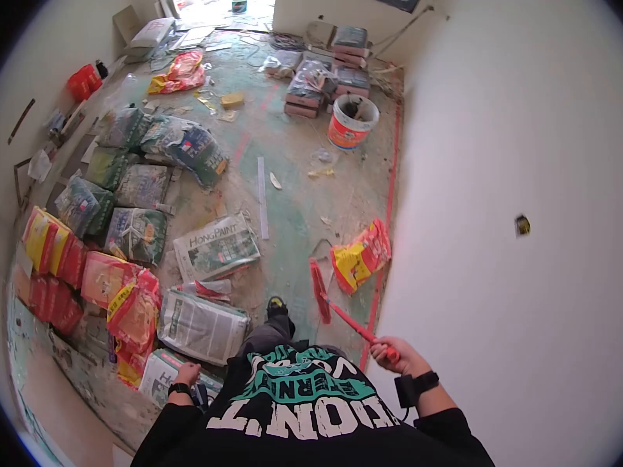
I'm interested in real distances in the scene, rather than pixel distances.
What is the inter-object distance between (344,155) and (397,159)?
1.666 feet

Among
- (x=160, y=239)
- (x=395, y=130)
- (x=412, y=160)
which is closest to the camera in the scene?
(x=160, y=239)

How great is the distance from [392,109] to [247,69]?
1.58 metres

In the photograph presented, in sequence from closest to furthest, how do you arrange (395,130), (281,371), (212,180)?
(281,371), (212,180), (395,130)

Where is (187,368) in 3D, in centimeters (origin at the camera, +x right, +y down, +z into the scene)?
(-36.3, 38.3, 53.9)

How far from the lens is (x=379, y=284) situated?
59.43 inches

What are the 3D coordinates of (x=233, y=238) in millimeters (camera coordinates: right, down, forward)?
(-469, 30, 1379)

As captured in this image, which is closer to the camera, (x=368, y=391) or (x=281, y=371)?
(x=368, y=391)

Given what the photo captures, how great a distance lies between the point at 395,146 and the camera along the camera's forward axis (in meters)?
1.95

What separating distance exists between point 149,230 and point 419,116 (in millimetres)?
2197

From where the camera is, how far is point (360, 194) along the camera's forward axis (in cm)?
170.3

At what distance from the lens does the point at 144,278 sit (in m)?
1.18

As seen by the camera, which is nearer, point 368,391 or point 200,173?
point 368,391

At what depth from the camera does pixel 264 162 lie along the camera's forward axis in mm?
1661

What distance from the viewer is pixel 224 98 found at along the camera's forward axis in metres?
1.85

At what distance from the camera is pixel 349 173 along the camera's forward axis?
68.23 inches

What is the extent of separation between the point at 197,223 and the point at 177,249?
23.7 centimetres

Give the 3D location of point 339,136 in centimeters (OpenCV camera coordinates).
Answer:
(19.9, -70.8, 164.1)

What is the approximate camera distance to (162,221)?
1.36 m

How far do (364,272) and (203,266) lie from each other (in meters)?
0.98

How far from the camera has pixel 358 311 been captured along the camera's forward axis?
4.732 ft

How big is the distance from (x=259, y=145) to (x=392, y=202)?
1.09 m
